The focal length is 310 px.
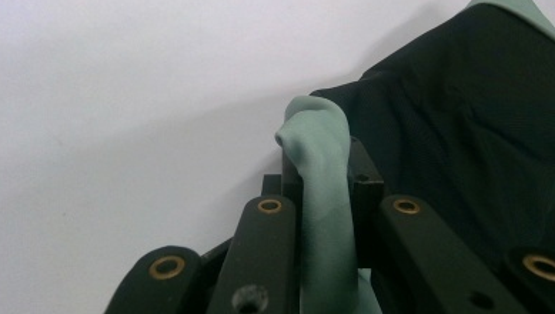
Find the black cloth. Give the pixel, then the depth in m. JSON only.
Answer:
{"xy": [484, 126], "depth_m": 0.188}

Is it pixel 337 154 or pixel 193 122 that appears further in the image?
pixel 193 122

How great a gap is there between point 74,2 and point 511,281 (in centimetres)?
21.5

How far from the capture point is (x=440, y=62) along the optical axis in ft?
0.659

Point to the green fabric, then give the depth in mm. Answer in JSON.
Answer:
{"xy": [316, 133], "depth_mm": 94}

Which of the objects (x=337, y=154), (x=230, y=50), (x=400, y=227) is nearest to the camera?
(x=400, y=227)

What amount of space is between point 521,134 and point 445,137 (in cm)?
5.7

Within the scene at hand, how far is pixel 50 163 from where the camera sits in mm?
134

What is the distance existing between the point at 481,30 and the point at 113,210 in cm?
25.9

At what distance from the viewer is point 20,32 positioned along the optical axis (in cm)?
15.0

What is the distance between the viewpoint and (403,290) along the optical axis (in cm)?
6.3

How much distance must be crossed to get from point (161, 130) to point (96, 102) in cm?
3.3

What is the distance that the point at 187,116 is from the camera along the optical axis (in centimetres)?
16.2

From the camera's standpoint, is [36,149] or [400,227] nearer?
[400,227]

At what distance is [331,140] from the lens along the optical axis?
0.311ft

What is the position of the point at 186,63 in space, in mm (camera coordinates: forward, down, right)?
(173, -52, -51)

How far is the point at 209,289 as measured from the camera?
65 mm

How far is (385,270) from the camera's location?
72mm

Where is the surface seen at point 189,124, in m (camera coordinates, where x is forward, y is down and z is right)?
(0.161, -0.017, -0.045)
